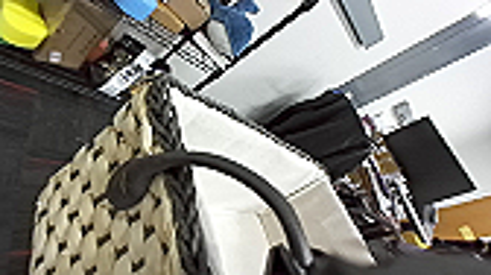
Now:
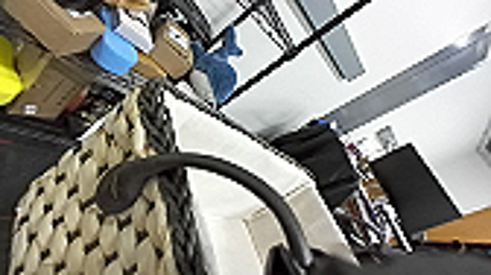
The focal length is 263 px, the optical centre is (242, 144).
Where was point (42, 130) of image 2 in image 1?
[66, 78]
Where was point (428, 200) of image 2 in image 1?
[441, 173]
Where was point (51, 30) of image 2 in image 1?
out of view
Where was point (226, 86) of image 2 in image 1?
[243, 36]
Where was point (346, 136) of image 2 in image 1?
[361, 109]
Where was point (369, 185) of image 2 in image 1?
[382, 159]
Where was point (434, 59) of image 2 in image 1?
[455, 28]
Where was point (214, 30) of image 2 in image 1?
out of view
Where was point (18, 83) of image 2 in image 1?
[44, 28]
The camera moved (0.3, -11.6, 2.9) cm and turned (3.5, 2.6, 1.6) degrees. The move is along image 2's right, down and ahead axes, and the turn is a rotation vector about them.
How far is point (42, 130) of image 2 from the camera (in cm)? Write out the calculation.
Match in image 1: (66, 78)
Lens distortion: small
Without the rotation = (66, 78) rotated by (-3.5, -2.6, -1.6) degrees = (49, 98)
Shift in y = 98 − 130 = -32 px
Pixels from centre = 98 − 144 = -46 px
Depth = (focal length × move down − pixels from centre × move ahead) / shift = (263 × (-11.6) − (-46) × 2.9) / (-32) = (-3050.8 − (-133.4)) / (-32) = -2917.4 / (-32) = 91.2 cm
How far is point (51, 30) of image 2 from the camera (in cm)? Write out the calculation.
Match in image 1: out of view, so can't triangulate
Depth ≈ 59.5 cm
